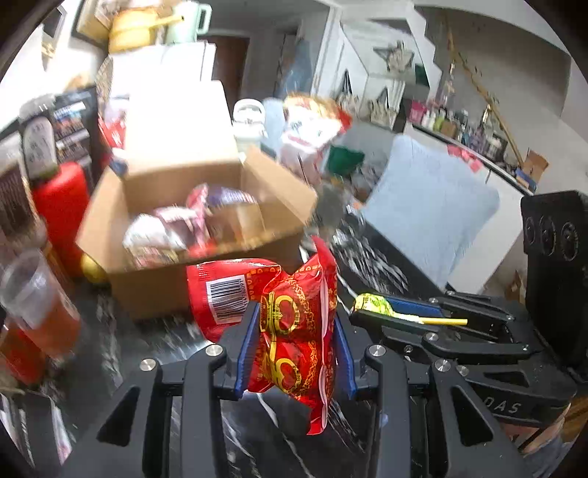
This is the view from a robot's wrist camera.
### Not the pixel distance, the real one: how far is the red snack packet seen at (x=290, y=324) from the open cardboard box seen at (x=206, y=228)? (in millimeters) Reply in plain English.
About 263 millimetres apart.

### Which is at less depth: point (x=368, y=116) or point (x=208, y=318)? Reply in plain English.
Point (x=208, y=318) is the nearer one.

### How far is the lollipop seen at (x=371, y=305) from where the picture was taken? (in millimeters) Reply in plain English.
Estimated at 128 millimetres.

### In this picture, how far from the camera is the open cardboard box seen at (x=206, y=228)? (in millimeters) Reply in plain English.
Looks like 322 millimetres.

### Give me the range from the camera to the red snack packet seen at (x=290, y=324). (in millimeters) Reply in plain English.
It's roughly 103 millimetres from the lens.

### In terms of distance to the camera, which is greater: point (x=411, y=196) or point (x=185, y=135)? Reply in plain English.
Probably point (x=411, y=196).

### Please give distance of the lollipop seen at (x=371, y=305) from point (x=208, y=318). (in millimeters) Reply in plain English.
Best guess: 97 millimetres.

